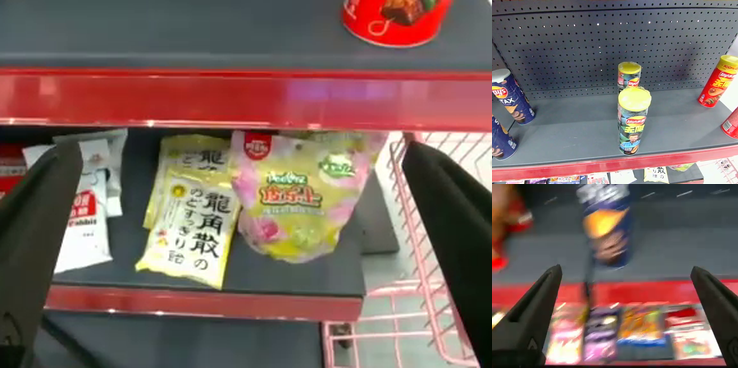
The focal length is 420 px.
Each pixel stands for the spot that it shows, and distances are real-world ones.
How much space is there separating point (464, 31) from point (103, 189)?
0.529 metres

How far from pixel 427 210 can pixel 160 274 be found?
1.791 ft

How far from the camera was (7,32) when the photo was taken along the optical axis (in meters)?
0.292

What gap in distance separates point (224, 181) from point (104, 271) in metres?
0.233

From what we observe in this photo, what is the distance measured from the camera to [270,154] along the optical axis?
537 millimetres

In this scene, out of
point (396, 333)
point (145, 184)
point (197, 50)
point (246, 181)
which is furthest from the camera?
point (396, 333)

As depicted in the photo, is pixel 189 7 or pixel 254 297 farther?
pixel 254 297

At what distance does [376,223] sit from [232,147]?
80.5 cm

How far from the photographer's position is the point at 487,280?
92 millimetres

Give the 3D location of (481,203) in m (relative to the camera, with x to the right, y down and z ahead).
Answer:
(0.055, 0.005, 0.104)

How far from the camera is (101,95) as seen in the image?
27.8 centimetres

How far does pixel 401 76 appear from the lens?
10.90 inches

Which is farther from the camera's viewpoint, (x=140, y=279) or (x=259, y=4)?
(x=140, y=279)

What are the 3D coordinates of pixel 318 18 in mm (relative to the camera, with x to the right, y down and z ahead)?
(51, -118, 300)

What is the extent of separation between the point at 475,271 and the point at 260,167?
1.473ft

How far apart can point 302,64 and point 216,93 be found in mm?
58

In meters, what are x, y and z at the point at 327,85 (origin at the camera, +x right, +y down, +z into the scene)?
(0.052, -0.064, 0.278)

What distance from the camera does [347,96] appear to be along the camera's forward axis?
11.10 inches

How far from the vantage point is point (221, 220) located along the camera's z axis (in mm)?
652

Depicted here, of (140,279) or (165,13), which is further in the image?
(140,279)

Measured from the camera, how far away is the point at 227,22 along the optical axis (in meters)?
0.297

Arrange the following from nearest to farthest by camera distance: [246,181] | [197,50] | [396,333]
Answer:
[197,50] → [246,181] → [396,333]

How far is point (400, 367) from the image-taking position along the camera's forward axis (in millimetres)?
1014
